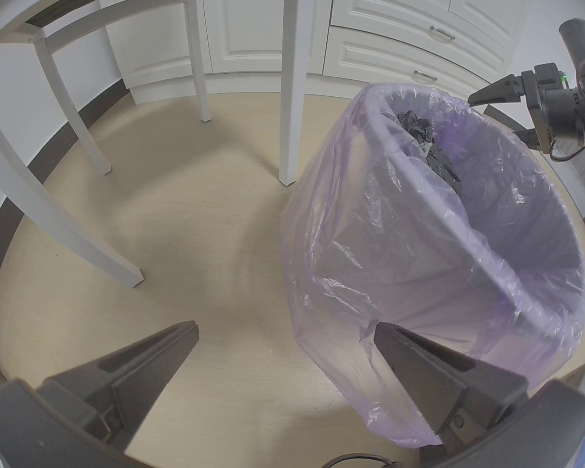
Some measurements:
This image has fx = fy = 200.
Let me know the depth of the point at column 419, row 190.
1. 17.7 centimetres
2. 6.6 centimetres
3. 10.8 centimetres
2
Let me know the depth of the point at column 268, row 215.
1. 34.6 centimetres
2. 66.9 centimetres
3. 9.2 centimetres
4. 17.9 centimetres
1
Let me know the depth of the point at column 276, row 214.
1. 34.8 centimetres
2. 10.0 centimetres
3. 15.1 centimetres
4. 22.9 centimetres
1
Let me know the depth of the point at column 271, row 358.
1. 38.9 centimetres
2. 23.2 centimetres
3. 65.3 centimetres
2
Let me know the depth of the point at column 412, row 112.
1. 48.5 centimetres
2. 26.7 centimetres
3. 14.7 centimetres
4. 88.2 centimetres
3
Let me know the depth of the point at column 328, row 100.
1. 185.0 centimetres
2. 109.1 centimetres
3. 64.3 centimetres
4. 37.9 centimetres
3
